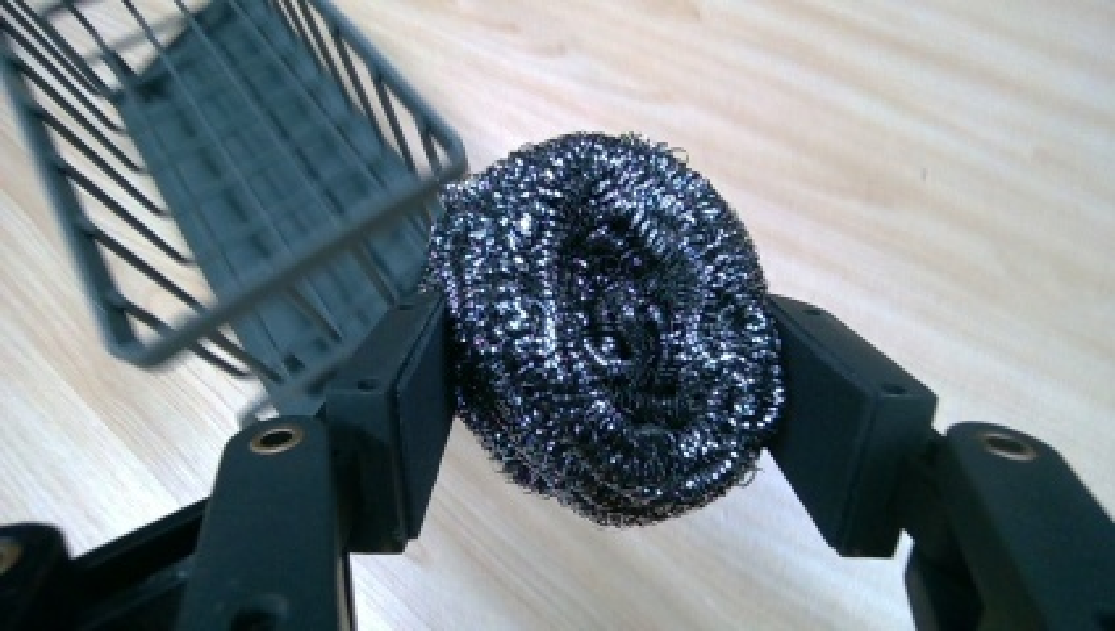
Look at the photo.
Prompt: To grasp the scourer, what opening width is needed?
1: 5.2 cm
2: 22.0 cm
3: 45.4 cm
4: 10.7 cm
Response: 1

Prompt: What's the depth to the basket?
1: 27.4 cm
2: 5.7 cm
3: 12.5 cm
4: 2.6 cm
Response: 1

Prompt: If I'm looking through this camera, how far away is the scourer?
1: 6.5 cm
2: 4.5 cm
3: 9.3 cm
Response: 3

